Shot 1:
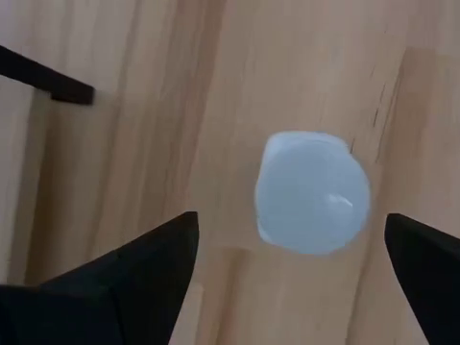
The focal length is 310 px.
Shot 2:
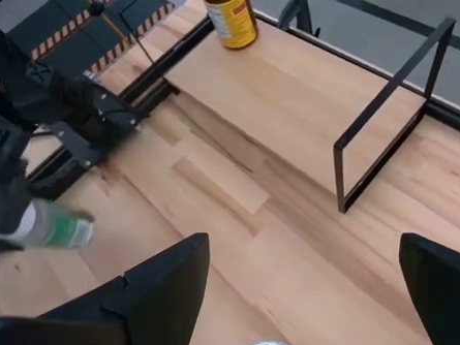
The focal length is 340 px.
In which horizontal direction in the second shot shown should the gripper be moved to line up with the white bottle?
left
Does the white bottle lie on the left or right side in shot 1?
right
